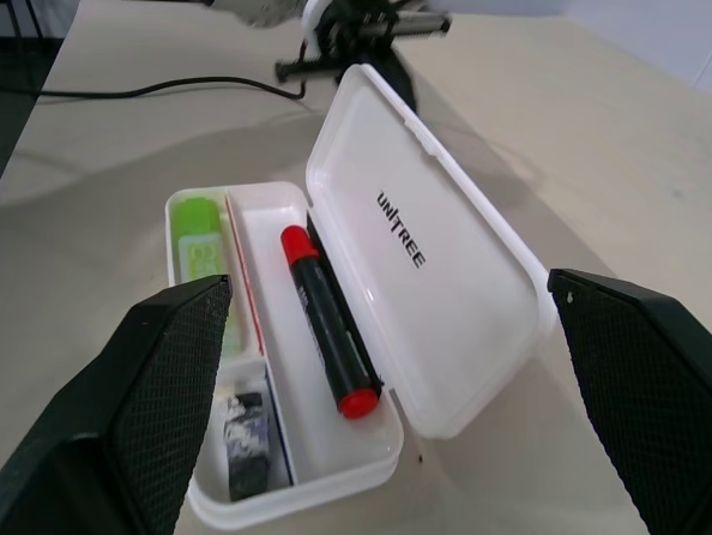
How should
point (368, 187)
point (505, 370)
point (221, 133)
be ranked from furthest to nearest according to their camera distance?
point (221, 133), point (368, 187), point (505, 370)

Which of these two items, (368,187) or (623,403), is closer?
(623,403)

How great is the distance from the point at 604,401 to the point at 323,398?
15.2 centimetres

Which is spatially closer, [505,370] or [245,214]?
[505,370]

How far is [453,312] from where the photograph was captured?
18.5cm

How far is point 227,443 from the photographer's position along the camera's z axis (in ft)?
0.621

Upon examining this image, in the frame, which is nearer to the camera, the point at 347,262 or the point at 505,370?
the point at 505,370

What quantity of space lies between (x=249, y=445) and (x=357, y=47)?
24.4 cm

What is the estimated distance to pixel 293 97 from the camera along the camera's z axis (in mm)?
441

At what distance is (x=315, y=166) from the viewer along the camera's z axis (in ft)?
0.982

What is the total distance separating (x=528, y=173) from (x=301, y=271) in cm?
25.1

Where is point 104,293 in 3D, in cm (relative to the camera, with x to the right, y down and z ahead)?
(-13.6, 1.4, 25.5)

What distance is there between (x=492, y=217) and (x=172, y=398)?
0.417 ft

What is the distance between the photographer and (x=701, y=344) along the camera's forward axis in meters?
0.066

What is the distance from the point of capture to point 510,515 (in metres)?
0.190

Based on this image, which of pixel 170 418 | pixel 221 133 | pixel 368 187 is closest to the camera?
pixel 170 418

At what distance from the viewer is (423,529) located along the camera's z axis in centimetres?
18.4

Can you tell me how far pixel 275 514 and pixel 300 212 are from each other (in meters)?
0.187

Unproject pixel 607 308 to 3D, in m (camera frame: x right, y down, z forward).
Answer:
(0.043, 0.007, 0.081)

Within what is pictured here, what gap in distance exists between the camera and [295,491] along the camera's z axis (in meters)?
0.175

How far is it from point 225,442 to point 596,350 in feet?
0.498

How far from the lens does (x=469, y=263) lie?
0.590 ft

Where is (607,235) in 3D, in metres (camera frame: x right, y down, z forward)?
(0.188, -0.024, 0.352)
